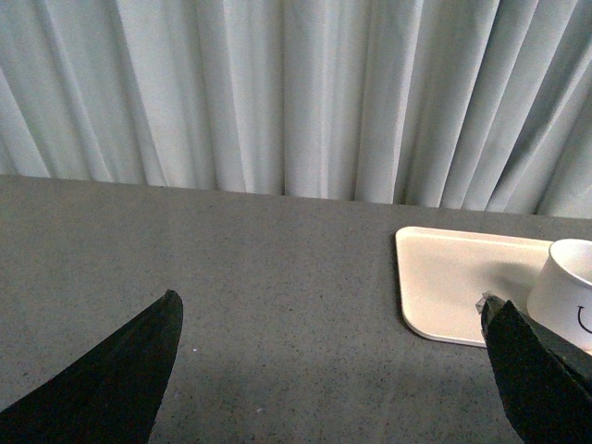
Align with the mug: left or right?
Right.
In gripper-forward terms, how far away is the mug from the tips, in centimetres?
18.9 cm.
